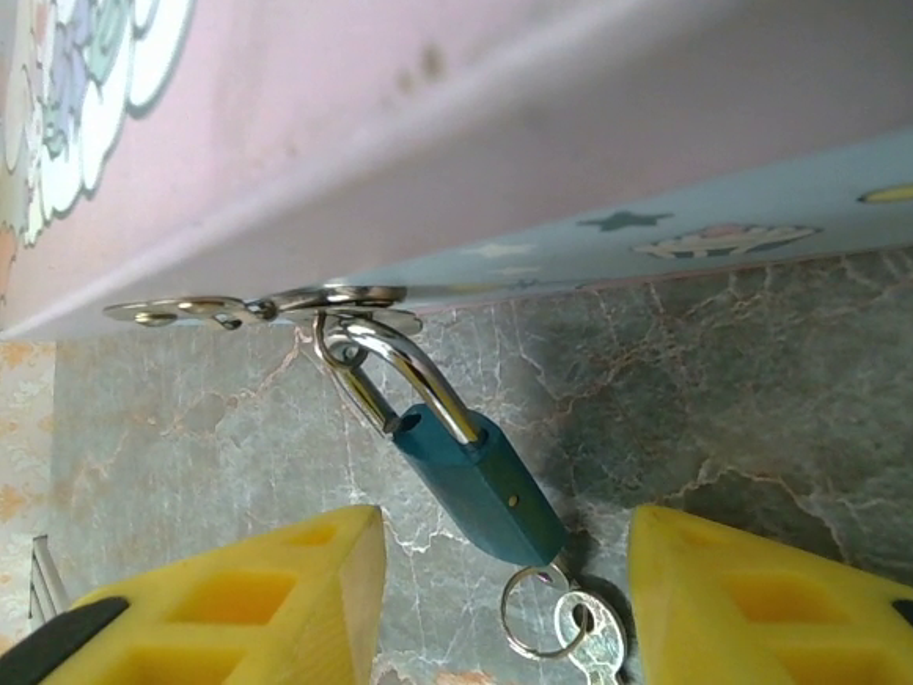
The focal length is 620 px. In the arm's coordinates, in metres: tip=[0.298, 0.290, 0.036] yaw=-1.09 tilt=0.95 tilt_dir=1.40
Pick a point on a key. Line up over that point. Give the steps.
Key: pixel (599, 657)
Going straight down, the gripper lands at: (536, 526)
Gap right in the image ≈ 0.000 m
Gap up in the image ≈ -0.025 m
Image right, in the arm's axes = (cos(yaw), sin(yaw)) = (cos(-1.09), sin(-1.09)) = (0.462, -0.887)
Image up, in the arm's axes = (-sin(yaw), cos(yaw)) = (0.887, 0.462)
Move = gap right × image right + gap up × image up = 0.000 × (0.462, -0.887) + (-0.025) × (0.887, 0.462) = (-0.022, -0.012) m
New position = tip + move = (0.298, 0.290) + (-0.022, -0.012) = (0.276, 0.278) m
Distance to move = √((-0.022)² + (-0.012)²) = 0.025 m
Lined up already (within 0.02 m)? 0.025 ≥ 0.02, so no
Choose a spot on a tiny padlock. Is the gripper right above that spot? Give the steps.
Tiny padlock: pixel (462, 456)
Going straight down, the gripper lands at: (536, 526)
Gap right in the image ≈ -0.006 m
Gap up in the image ≈ 0.011 m
Image right, in the arm's axes = (cos(yaw), sin(yaw)) = (cos(-1.09), sin(-1.09)) = (0.462, -0.887)
Image up, in the arm's axes = (-sin(yaw), cos(yaw)) = (0.887, 0.462)
Move = gap right × image right + gap up × image up = -0.006 × (0.462, -0.887) + 0.011 × (0.887, 0.462) = (0.007, 0.010) m
New position = tip + move = (0.298, 0.290) + (0.007, 0.010) = (0.305, 0.300) m
Distance to move = √(0.007² + 0.010²) = 0.012 m
Lined up (within 0.02 m)? 0.012 < 0.02, so yes
